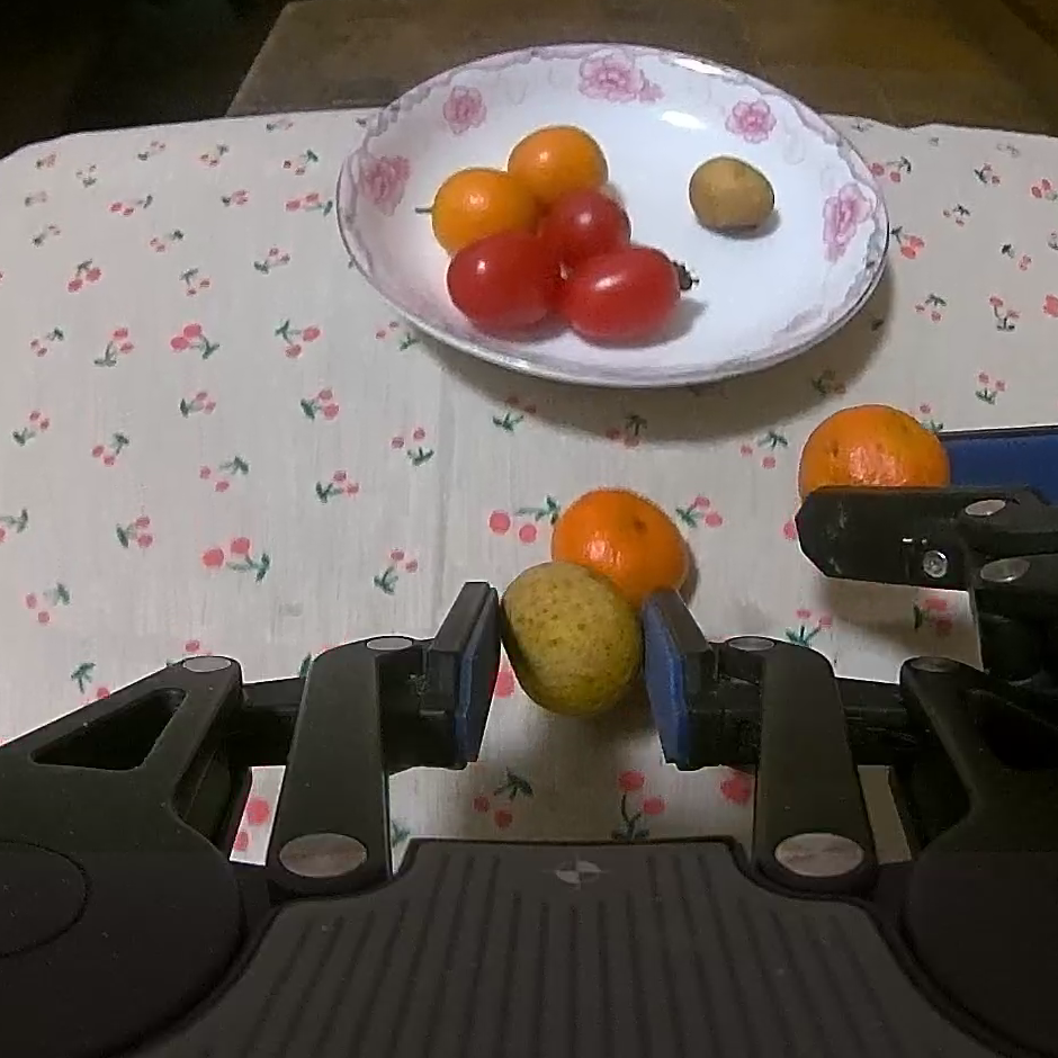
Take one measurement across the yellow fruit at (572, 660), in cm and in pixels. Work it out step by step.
Actual size ≈ 2.8 cm
Edge pixels: (570, 564), (574, 715)
Size in the image = √((574 - 570)² + (715 - 564)²) = 151 px
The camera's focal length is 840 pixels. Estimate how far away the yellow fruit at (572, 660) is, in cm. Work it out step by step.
Depth = focal length × actual size / size in the image = 840 × 2.8 / 151 = 15.6 cm
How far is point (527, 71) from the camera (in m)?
0.326
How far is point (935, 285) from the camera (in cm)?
29.8
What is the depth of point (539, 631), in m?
0.145
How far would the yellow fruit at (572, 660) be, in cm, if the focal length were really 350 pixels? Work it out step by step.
Depth = focal length × actual size / size in the image = 350 × 2.8 / 151 = 6.5 cm
